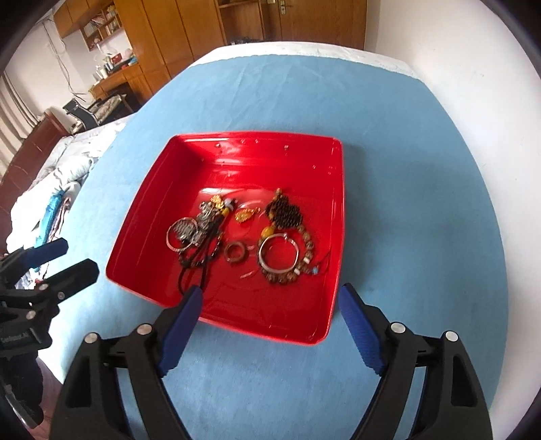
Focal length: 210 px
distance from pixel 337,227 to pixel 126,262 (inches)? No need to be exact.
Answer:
10 inches
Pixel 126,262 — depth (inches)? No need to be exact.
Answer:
9 inches
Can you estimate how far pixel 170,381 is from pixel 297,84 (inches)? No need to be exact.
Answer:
25 inches
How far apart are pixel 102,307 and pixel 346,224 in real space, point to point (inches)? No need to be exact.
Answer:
15 inches
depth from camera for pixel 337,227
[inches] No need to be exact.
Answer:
8 inches
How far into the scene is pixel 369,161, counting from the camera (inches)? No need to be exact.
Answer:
12 inches
